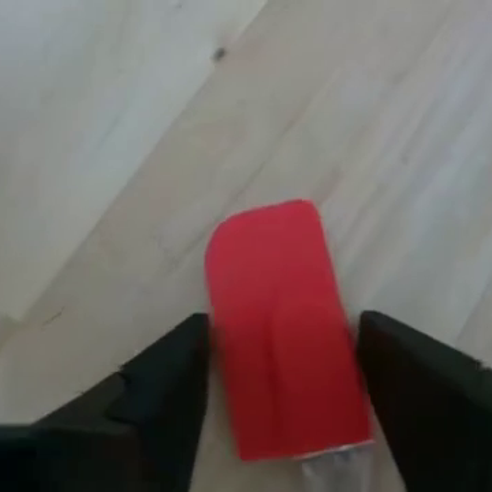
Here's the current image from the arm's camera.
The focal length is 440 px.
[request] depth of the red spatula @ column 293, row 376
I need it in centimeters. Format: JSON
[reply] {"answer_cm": 9.1}
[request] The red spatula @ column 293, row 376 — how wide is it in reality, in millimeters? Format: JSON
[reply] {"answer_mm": 28}
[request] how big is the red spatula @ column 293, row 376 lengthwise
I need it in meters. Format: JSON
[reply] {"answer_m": 0.052}
